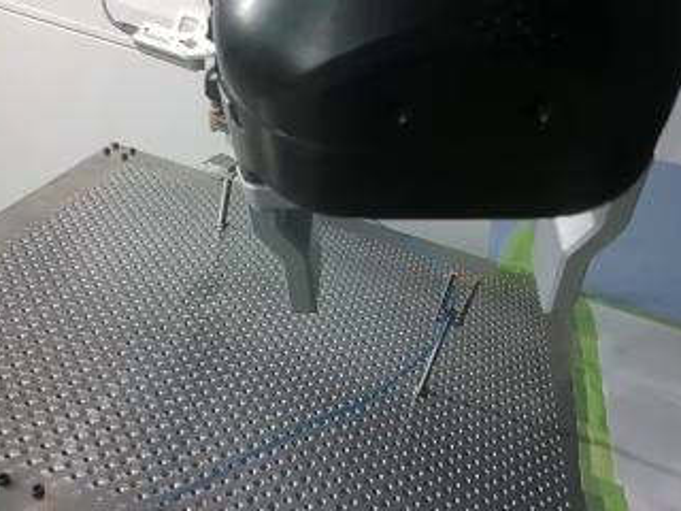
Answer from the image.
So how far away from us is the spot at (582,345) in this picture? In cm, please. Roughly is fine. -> Around 94 cm.
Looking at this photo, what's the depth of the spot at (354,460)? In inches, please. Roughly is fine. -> Around 26 in.
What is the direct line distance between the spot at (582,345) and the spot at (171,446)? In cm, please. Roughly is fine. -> Around 61 cm.
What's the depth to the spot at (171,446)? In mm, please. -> 619 mm.
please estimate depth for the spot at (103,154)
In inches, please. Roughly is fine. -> Looks like 43 in.
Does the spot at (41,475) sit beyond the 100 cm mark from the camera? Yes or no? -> no
